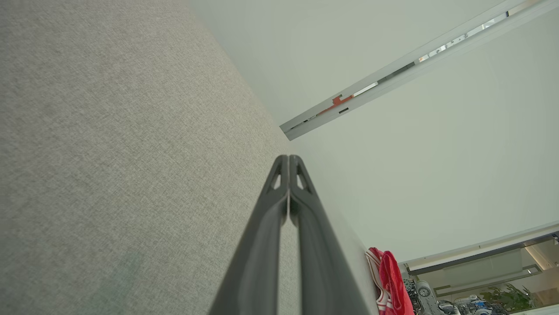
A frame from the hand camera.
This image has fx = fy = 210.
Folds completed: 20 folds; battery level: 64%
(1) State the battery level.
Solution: 64%
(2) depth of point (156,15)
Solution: Approx. 27.6 centimeters.
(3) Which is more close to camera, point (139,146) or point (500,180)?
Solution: Point (139,146).
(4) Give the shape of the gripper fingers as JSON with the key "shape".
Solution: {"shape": "long and tapered, narrowing to a tip"}
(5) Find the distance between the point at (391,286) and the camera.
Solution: Approx. 51.5 centimeters.
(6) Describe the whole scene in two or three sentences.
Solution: The view is tilted, with a plain, speckled beige-grey surface filling the left side and a pale wall or panel on the right. Dark gripper fingers reach in from the bottom towards the middle. At the lower right there is some bright red fabric beside an opening or window showing greenery and other items.
